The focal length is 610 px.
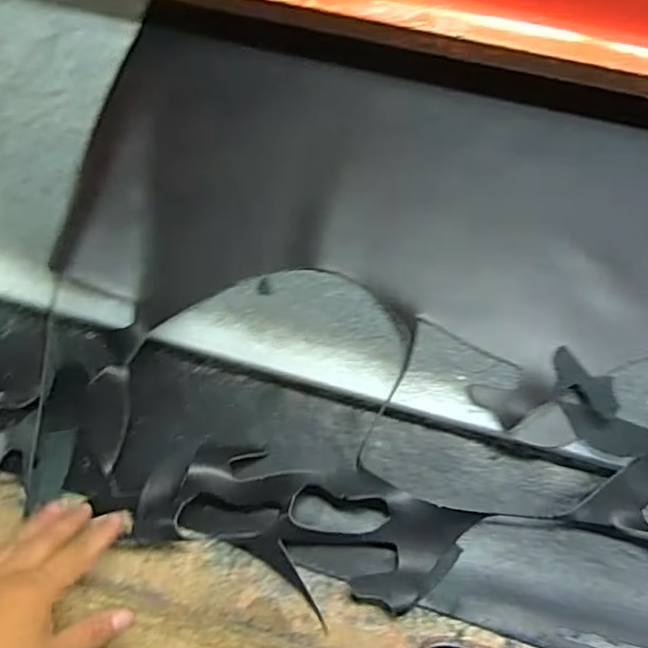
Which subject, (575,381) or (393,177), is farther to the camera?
(393,177)

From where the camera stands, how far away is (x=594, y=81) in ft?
1.499

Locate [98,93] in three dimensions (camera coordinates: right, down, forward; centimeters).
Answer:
(-19.2, -19.8, 58.1)

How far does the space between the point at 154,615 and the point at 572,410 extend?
1.128 feet

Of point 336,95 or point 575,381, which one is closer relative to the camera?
point 575,381

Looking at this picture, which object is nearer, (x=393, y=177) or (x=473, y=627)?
(x=473, y=627)

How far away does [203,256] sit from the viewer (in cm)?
52.3

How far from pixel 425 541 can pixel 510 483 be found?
8.6 cm

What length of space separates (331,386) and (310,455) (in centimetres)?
7.0

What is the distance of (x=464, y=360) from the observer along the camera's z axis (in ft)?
1.541

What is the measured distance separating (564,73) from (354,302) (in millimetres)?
236

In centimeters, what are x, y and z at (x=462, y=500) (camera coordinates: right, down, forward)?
(11.2, 14.3, 46.9)

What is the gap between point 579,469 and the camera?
46.0 cm

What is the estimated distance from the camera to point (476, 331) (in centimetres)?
47.1

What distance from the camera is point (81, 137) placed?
0.570 m

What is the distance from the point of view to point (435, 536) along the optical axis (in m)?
0.447

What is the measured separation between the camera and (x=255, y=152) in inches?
20.90

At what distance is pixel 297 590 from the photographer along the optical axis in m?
0.451

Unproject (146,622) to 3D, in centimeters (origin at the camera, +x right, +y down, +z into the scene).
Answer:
(-12.5, 21.4, 43.2)

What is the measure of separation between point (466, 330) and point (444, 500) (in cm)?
13.7

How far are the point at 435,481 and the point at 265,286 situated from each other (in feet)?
0.693
